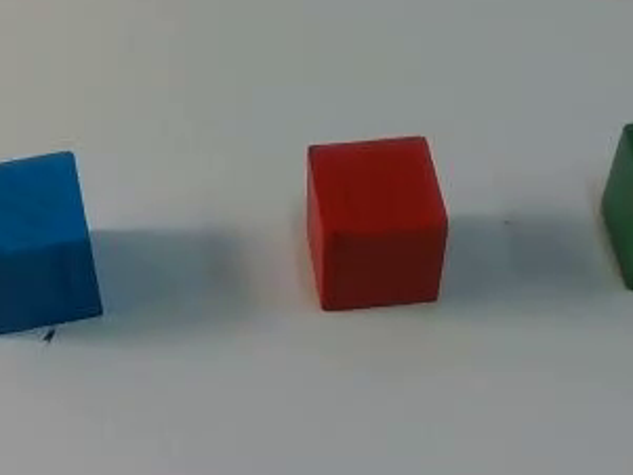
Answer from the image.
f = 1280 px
1. Next, the distance between the red cube at (375, 219) and the blue cube at (26, 242). Report lengths in meters.
0.133m
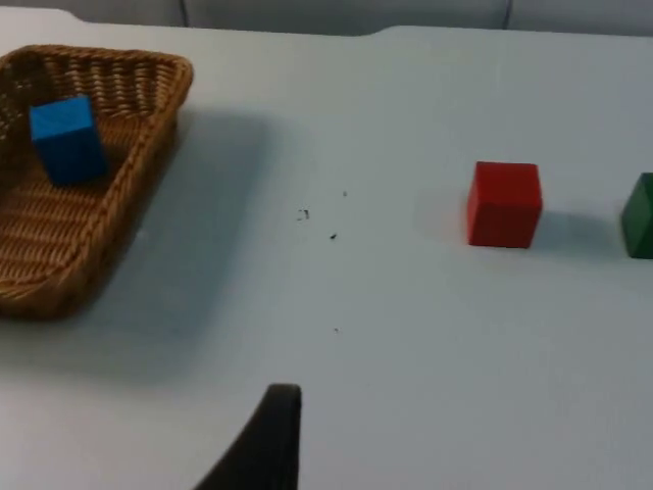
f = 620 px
2. Next, the distance between the basket at (153, 133) and the blue cube at (66, 139). Report lengths in meters.
0.074m
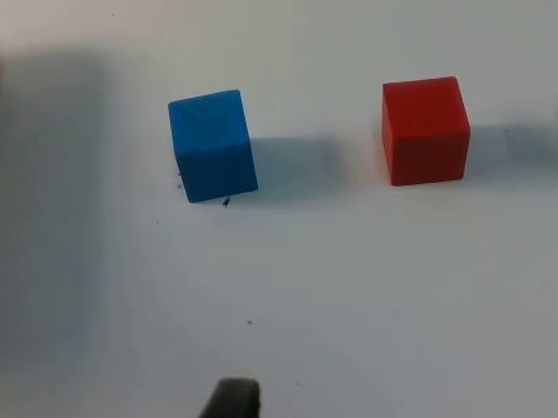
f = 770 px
3. Next, the distance between the blue cube at (212, 146) and the red cube at (427, 130). Report lengths in meters.
0.134m
